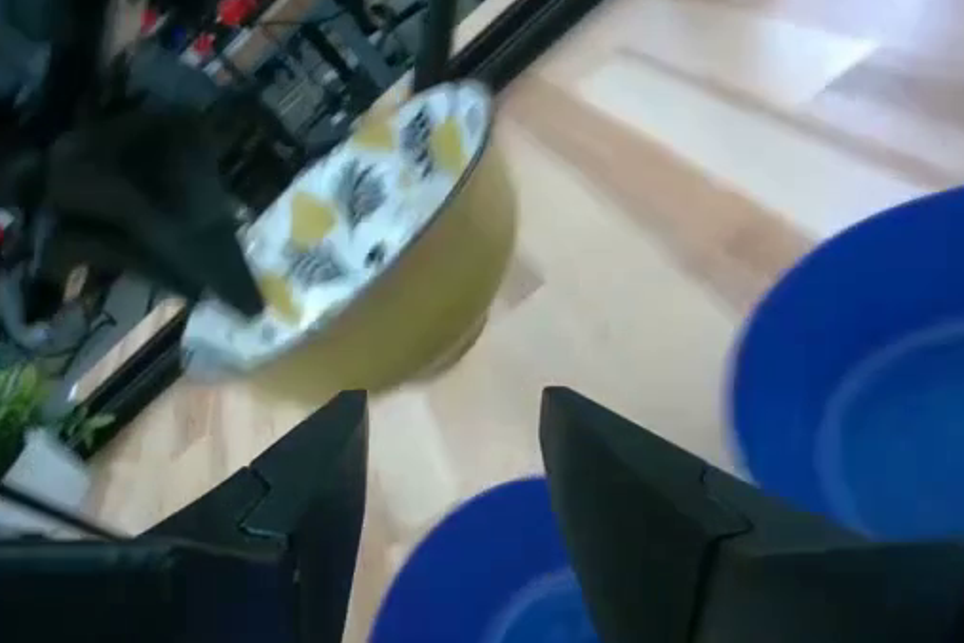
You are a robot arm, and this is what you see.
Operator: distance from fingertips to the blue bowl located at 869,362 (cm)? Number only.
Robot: 16.1
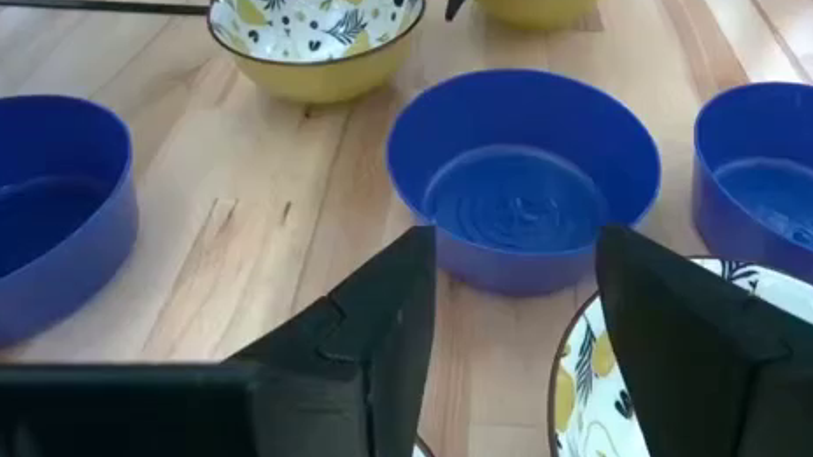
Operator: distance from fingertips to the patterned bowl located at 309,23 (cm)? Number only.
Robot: 30.0
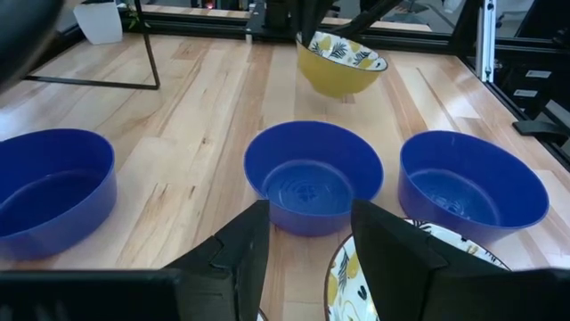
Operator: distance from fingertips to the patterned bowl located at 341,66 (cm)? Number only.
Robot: 28.1
